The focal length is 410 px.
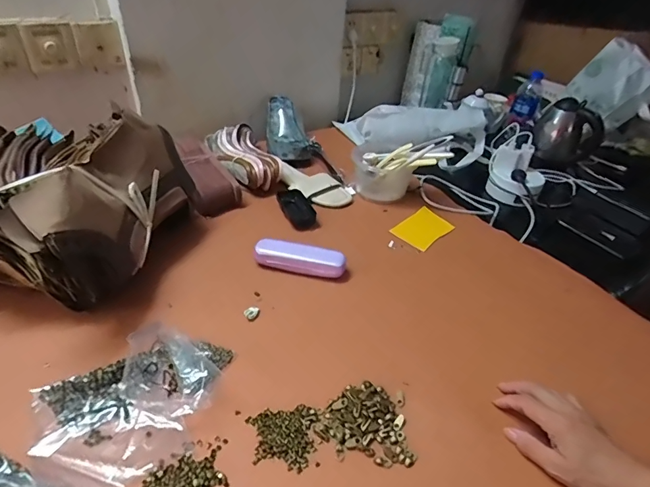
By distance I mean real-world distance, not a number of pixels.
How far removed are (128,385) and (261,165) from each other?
475mm

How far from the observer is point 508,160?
83.0 centimetres

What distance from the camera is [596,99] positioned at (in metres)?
1.002

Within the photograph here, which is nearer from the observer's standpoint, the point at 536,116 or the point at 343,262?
the point at 343,262

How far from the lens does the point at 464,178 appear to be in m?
0.922

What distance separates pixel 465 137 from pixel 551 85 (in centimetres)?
23.2

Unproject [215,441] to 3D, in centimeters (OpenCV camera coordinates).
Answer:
(-11.5, 20.6, 43.0)

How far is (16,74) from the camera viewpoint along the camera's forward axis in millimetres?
769

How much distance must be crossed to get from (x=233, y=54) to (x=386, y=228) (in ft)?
1.822

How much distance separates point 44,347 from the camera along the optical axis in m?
0.504

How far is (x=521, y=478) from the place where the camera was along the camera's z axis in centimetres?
41.3

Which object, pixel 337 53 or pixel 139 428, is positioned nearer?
pixel 139 428

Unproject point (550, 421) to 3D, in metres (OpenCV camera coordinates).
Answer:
(0.230, 0.182, 0.422)

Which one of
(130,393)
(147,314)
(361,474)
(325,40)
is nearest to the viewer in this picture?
(361,474)

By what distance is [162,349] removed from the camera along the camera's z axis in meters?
0.514

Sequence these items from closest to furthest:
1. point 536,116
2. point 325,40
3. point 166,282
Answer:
1. point 166,282
2. point 536,116
3. point 325,40

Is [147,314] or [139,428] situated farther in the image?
[147,314]

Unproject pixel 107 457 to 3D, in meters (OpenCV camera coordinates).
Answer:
(-0.214, 0.210, 0.406)

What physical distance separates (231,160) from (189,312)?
14.89 inches

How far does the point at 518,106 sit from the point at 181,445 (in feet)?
2.849

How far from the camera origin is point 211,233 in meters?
0.730

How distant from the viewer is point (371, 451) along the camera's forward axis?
428mm

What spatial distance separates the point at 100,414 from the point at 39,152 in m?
0.376
